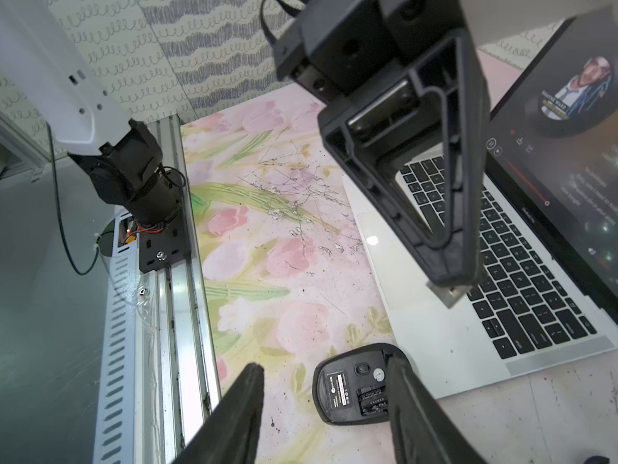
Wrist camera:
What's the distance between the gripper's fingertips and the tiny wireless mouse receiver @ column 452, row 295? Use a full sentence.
Right now, the tiny wireless mouse receiver @ column 452, row 295 is 5.7 cm from the gripper tips.
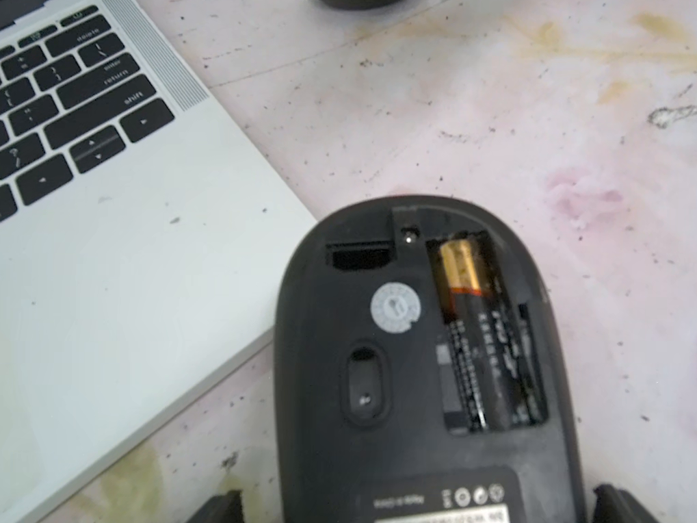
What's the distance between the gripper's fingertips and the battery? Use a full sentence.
Right now, the battery is 3.6 cm from the gripper tips.
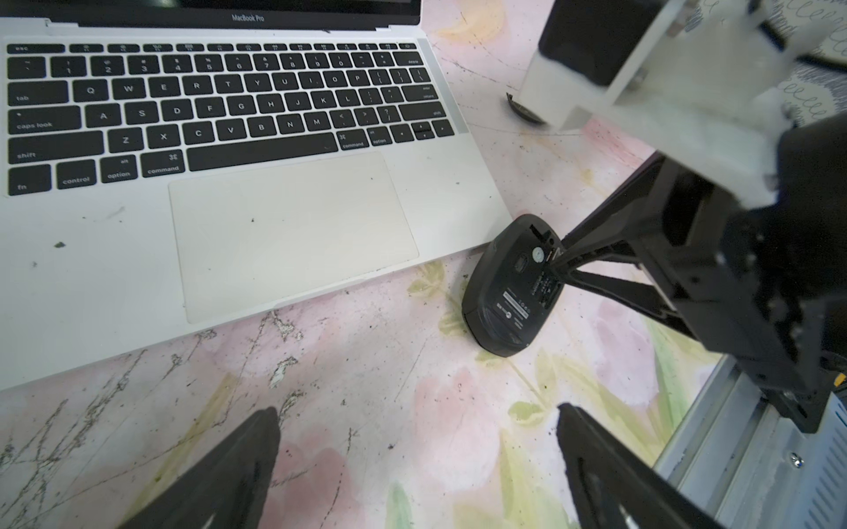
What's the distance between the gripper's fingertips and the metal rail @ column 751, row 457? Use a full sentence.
Right now, the metal rail @ column 751, row 457 is 30.8 cm from the gripper tips.
